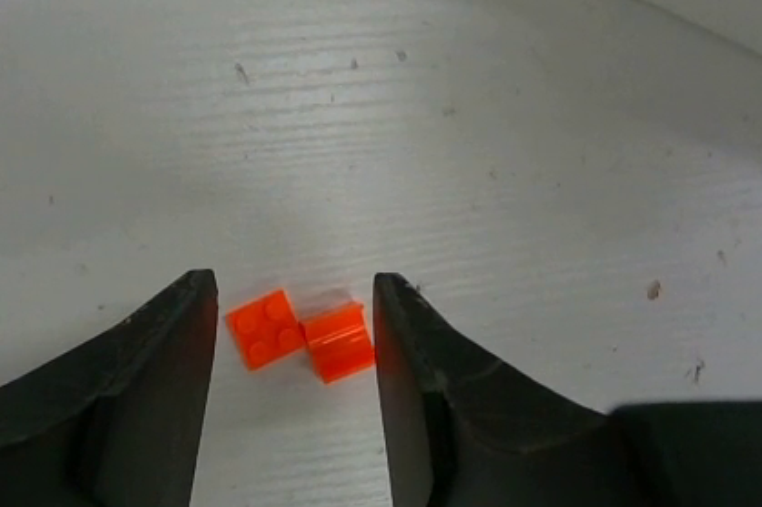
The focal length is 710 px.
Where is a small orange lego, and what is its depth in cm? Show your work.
Location: (264, 326)
Opposite edges: (253, 303), (279, 359)
Size in pixels = √((279 − 253)² + (359 − 303)²) = 62 px
Actual size ≈ 1.6 cm
Depth = focal length × actual size / size in pixels = 710 × 1.6 / 62 = 18.3 cm
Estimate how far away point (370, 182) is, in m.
0.189
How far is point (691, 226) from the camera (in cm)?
20.7
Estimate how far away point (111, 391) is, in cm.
8.3
